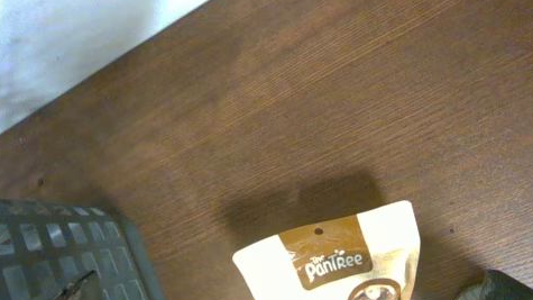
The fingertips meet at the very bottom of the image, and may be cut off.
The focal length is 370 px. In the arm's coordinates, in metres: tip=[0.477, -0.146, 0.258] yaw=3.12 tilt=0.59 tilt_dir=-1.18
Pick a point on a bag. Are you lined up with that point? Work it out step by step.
Bag: pixel (328, 273)
Where the gripper would land: (362, 224)
Error right in the image ~ -0.033 m
Error up in the image ~ -0.046 m
Image right, in the arm's axes = (cos(yaw), sin(yaw)) = (cos(3.12), sin(3.12)) = (-1.000, 0.022)
Image up, in the arm's axes = (-sin(yaw), cos(yaw)) = (-0.022, -1.000)
Move = error right * image right + error up * image up = -0.033 * (-1.000, 0.022) + (-0.046) * (-0.022, -1.000) = (0.034, 0.045) m
New position = tip + move = (0.477, -0.146) + (0.034, 0.045) = (0.511, -0.101) m
Distance to move = sqrt(0.034**2 + 0.045**2) = 0.056 m
Lined up (within 0.02 m)? 0.056 >= 0.02, so no
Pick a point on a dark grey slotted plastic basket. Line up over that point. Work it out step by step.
Dark grey slotted plastic basket: pixel (19, 246)
Where the gripper would land: (362, 224)
Error right in the image ~ -0.245 m
Error up in the image ~ -0.015 m
Image right, in the arm's axes = (cos(yaw), sin(yaw)) = (cos(3.12), sin(3.12)) = (-1.000, 0.022)
Image up, in the arm's axes = (-sin(yaw), cos(yaw)) = (-0.022, -1.000)
Move = error right * image right + error up * image up = -0.245 * (-1.000, 0.022) + (-0.015) * (-0.022, -1.000) = (0.245, 0.010) m
New position = tip + move = (0.477, -0.146) + (0.245, 0.010) = (0.722, -0.136) m
Distance to move = sqrt(0.245**2 + 0.010**2) = 0.245 m
Already lined up (within 0.02 m)? 0.245 >= 0.02, so no
